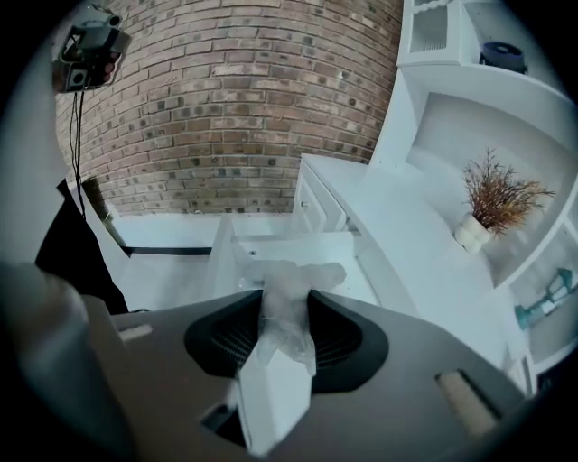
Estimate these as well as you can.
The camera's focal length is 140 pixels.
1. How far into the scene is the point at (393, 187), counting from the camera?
That's 41.9 cm.
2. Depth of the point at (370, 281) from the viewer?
Depth: 26.9 cm.
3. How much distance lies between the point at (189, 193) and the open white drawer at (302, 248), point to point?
About 77.1 cm, straight-line.
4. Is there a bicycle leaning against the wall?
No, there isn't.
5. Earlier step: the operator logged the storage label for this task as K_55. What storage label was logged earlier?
K_55
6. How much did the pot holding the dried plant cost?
Can't tell from the photo.
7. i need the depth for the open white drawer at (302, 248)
Roughly 26.6 cm from the viewpoint.
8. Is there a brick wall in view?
Yes, there is a brick wall in the background.
